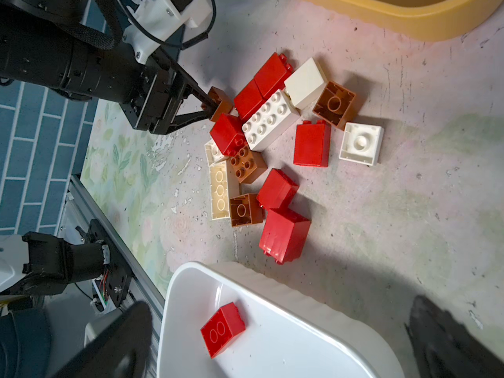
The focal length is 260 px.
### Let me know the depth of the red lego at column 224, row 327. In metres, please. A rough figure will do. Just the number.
0.29

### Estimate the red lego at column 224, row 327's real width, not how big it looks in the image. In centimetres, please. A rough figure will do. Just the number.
3

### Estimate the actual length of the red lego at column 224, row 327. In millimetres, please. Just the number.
54

